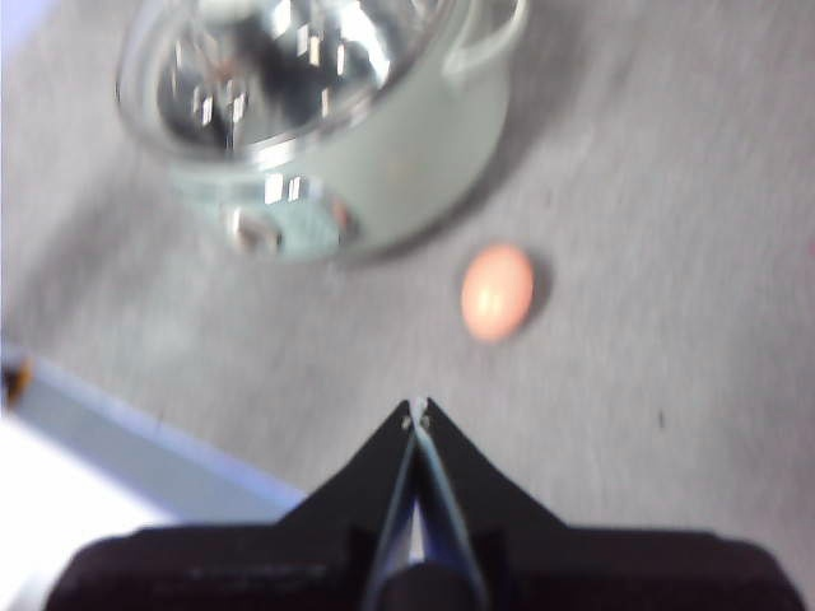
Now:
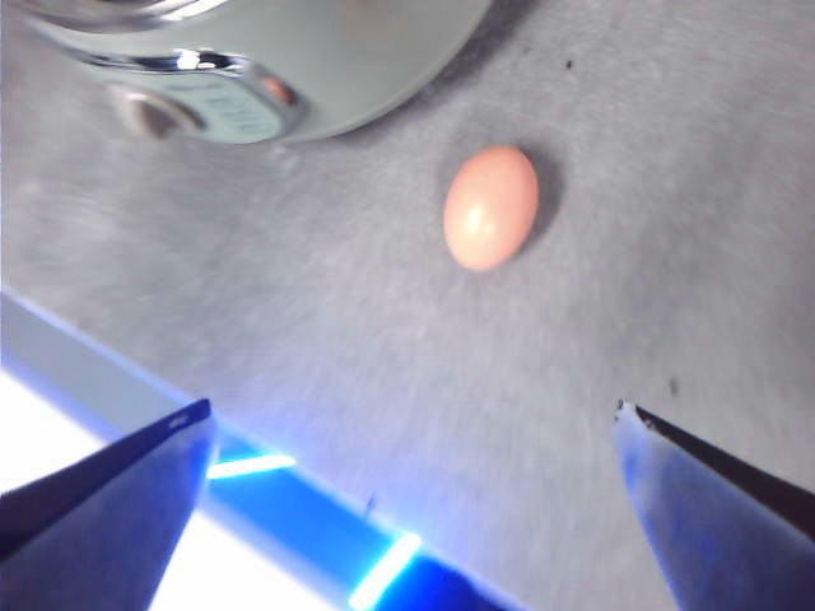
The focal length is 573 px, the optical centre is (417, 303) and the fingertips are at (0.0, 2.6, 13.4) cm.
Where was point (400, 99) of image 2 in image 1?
[425, 222]
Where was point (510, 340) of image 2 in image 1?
[521, 396]
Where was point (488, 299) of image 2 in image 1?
[501, 366]
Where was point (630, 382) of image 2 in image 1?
[623, 420]
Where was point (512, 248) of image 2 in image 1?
[516, 319]
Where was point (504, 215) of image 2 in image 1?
[508, 296]
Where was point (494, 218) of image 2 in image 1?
[500, 298]
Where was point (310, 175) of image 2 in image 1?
[356, 286]
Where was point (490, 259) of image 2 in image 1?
[499, 331]
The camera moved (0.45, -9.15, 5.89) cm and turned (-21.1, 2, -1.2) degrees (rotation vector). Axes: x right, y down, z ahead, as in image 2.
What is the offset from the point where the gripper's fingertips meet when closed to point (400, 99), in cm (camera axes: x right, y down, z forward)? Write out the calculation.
Same point in image 1: (425, 222)
Lens distortion: small
Without the rotation = (425, 222) rotated by (21.1, -2, 1.2) degrees = (409, -17)
Shift in y = -17 - 99 = -116 px
Pixels from centre = -17 - 303 = -320 px
Depth = (focal length * move down - pixels from centre * move ahead) / shift = (573 * (-9.15) - (-320) * 5.89) / (-116) = (-5242.95 - (-1884.8)) / (-116) = -3358.15 / (-116) = 28.9 cm
Right of the camera = (x - centre x) * depth / focal length = (400 - 417) * 28.9 / 573 = -0.9 cm
Down from the camera = (y - centre y) * depth / focal length = (99 - 303) * 28.9 / 573 = -10.3 cm
Offset = (right, down, depth) - fingertips = (-0.9, -10.3, 28.9) - (0.0, 2.6, 13.4) = (-0.9, -12.9, 15.5) cm
Would the fingertips close on that exact spot? no
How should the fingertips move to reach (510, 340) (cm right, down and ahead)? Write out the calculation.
Same point in image 1: (521, 396)
Lens distortion: small
Without the rotation = (521, 396) rotated by (21.1, -2, 1.2) degrees = (501, 185)
Shift in y = 185 - 340 = -155 px
Pixels from centre = 185 - 303 = -118 px
Depth = (focal length * move down - pixels from centre * move ahead) / shift = (573 * (-9.15) - (-118) * 5.89) / (-155) = (-5242.95 - (-695.02)) / (-155) = -4547.93 / (-155) = 29.3 cm
Right of the camera = (x - centre x) * depth / focal length = (510 - 417) * 29.3 / 573 = 4.8 cm
Down from the camera = (y - centre y) * depth / focal length = (340 - 303) * 29.3 / 573 = 1.9 cm
Offset = (right, down, depth) - fingertips = (4.8, 1.9, 29.3) - (0.0, 2.6, 13.4) = (4.8, -0.7, 15.9) cm
Would the fingertips close on that exact spot? no
